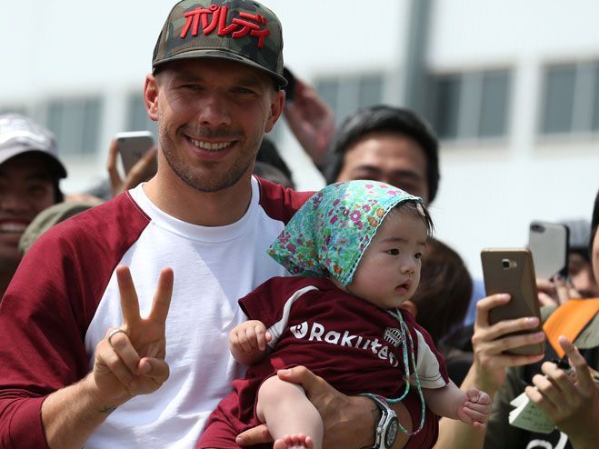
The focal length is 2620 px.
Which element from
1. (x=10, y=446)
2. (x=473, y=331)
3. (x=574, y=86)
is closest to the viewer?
(x=10, y=446)

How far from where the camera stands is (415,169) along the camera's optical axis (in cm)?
1250

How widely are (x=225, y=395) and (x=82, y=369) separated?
1.43 feet

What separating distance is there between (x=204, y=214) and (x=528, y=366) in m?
2.55

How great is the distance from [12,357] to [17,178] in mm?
4629

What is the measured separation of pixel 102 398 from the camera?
22.4 feet

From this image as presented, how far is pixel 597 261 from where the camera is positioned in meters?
10.0

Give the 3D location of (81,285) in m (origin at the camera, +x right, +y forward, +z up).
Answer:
(-0.63, 7.53, -0.18)

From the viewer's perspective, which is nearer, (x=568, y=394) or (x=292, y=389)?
(x=292, y=389)

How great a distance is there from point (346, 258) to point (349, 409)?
463 mm

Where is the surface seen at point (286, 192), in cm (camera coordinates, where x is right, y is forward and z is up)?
(-4, 854, 11)

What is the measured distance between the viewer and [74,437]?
708cm

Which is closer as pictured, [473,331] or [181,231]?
[181,231]

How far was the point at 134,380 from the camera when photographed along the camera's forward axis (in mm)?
6716

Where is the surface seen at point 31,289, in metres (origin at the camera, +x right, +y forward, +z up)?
(-0.77, 7.45, -0.19)

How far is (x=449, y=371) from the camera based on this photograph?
1062 centimetres

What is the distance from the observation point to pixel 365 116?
12781mm

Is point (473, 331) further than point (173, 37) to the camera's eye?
Yes

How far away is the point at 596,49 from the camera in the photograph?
4450 cm

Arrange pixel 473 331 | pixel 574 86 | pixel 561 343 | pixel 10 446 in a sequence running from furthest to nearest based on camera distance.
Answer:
pixel 574 86, pixel 473 331, pixel 561 343, pixel 10 446

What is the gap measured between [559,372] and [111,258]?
2083 millimetres

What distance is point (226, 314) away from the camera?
7.71 m

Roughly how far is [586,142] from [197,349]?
124ft
